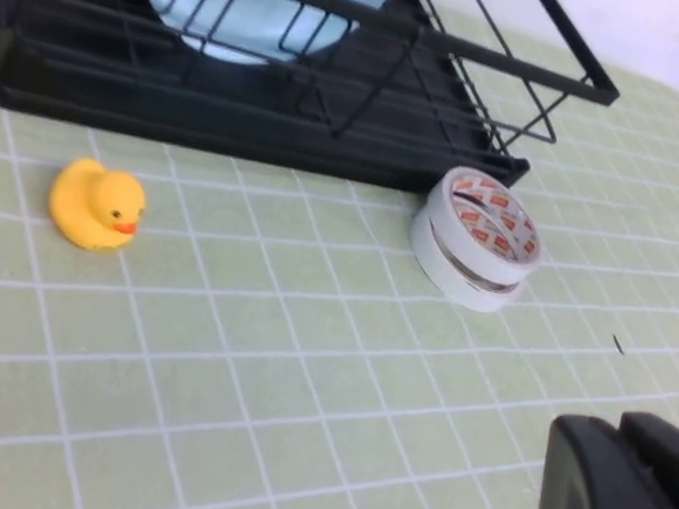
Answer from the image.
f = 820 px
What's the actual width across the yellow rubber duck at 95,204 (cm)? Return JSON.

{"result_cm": 4.8}

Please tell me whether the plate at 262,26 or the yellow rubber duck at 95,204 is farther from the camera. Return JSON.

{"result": "plate"}

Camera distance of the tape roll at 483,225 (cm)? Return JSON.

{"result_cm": 63.6}

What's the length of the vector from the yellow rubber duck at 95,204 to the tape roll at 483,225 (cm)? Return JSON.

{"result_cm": 33.2}

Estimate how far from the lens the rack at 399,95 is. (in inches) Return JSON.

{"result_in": 25.9}

